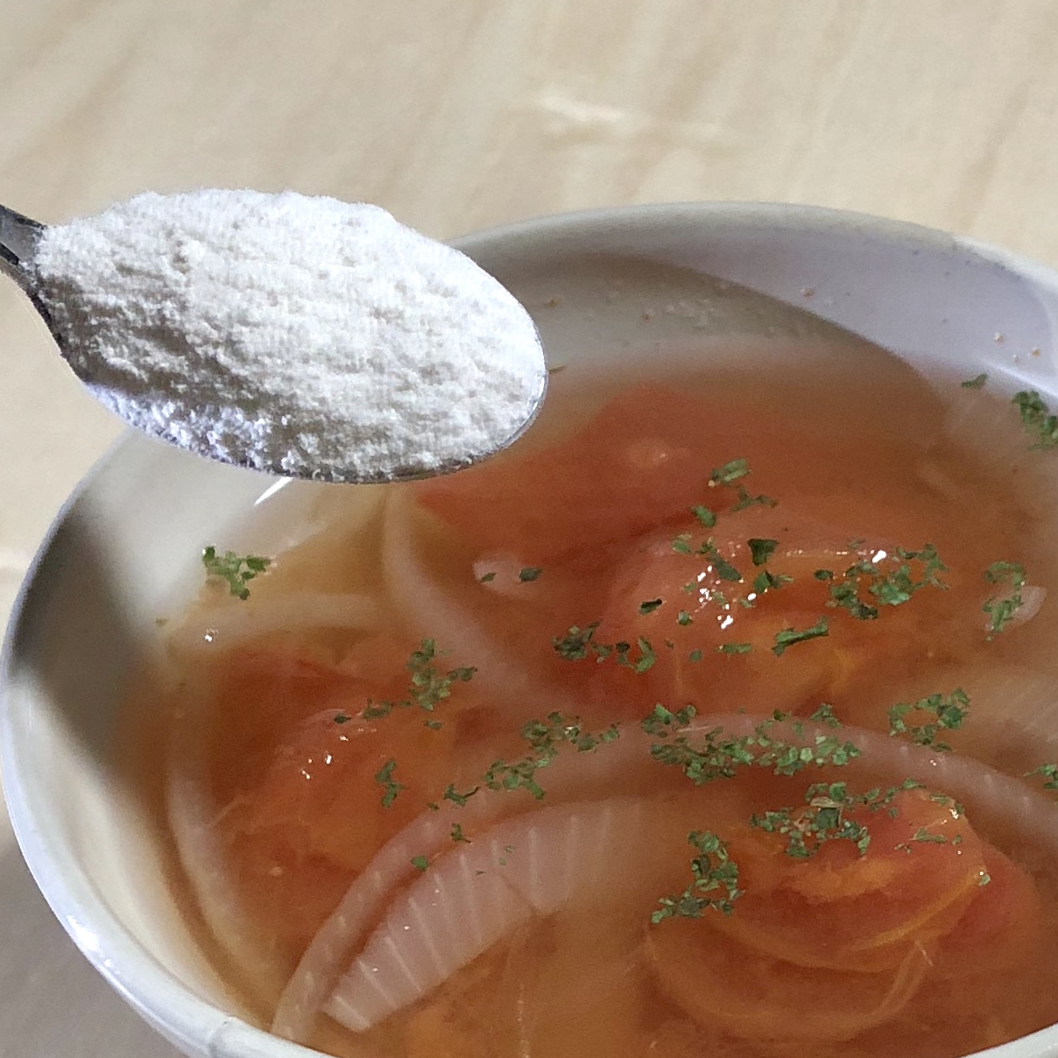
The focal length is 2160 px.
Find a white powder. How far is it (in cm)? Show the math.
Position in the image: (292, 331)
Opposite edges: (35, 276), (541, 387)
Apparent size = √((541 − 35)² + (387 − 276)²) = 518 px
Physical size ≈ 4.6 cm
Distance = focal length × physical size / apparent size = 2160 × 4.6 / 518 = 19.2 cm
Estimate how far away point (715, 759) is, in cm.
19.4
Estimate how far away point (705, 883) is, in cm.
18.5
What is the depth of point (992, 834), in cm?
18.8
